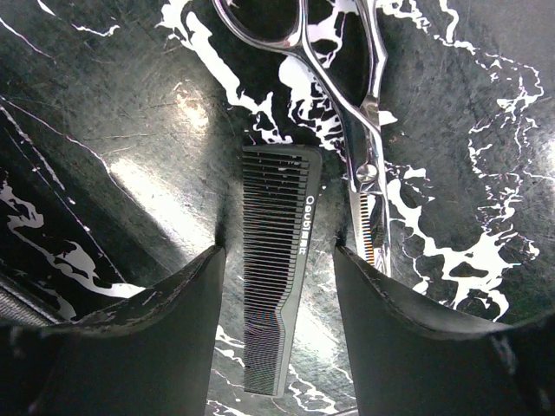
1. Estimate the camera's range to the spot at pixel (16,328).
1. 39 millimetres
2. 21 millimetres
1
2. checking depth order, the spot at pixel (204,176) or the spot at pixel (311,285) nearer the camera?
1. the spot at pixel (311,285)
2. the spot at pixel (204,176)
2
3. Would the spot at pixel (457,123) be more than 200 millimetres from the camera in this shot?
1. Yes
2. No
2
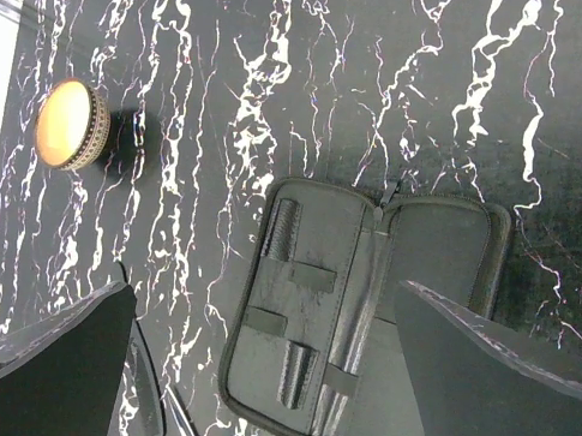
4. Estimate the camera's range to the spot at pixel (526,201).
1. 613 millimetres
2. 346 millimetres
2
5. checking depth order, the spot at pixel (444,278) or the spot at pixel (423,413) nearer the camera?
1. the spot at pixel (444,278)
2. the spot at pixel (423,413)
2
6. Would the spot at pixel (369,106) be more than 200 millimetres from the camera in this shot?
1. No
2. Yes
2
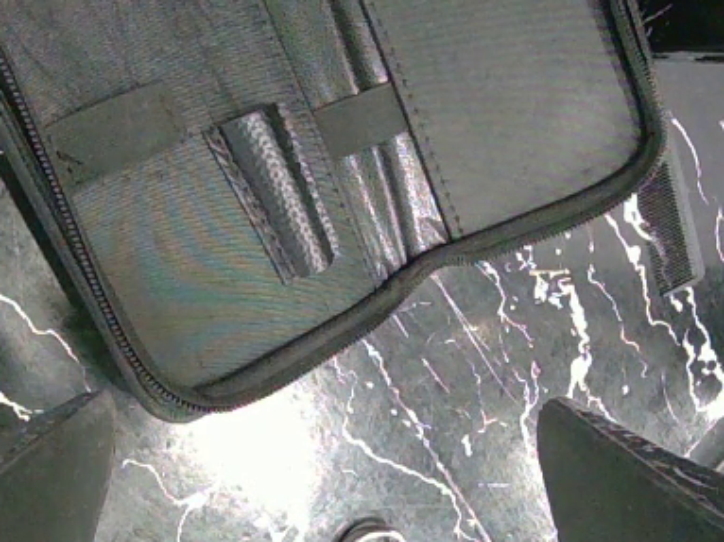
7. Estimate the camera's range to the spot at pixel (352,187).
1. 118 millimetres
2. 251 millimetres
2
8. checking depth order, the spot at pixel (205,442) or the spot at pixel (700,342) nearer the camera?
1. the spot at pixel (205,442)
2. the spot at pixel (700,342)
1
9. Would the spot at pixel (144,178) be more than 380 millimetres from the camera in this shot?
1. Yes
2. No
2
